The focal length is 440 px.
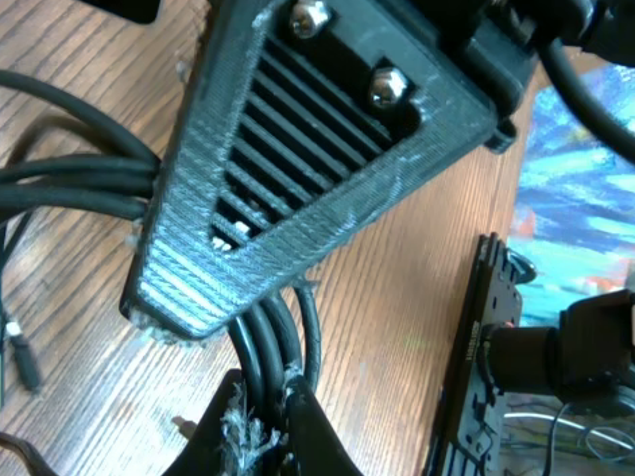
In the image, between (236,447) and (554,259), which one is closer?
(236,447)

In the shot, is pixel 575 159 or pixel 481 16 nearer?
pixel 481 16

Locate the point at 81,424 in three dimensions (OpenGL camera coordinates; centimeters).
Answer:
(-12.4, -9.8, -21.7)

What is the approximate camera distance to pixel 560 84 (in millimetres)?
104

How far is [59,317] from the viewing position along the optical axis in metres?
0.219

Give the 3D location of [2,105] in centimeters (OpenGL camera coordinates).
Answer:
(-16.8, 7.1, -21.7)

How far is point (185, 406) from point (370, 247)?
21.5 cm

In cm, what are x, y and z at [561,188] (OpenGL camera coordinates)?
(50.4, 10.4, -96.0)

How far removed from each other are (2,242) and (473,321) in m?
0.419

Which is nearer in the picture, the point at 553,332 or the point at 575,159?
the point at 553,332

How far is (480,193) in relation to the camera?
0.571 m

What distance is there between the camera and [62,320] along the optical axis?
0.219 metres

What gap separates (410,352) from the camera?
416mm

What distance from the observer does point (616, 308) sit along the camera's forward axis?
0.359 m

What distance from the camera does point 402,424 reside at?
39.0cm

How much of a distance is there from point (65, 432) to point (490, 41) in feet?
0.806

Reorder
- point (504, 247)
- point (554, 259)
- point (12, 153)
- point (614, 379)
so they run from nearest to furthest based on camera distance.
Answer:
point (12, 153) → point (614, 379) → point (504, 247) → point (554, 259)

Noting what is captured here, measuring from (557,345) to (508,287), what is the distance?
0.441 feet

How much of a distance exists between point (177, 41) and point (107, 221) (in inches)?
5.64

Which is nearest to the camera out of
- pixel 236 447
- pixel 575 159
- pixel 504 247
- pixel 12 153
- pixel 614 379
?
pixel 236 447

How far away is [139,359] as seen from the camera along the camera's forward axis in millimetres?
244

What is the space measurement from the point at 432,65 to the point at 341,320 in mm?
292

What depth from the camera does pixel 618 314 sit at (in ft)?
1.169
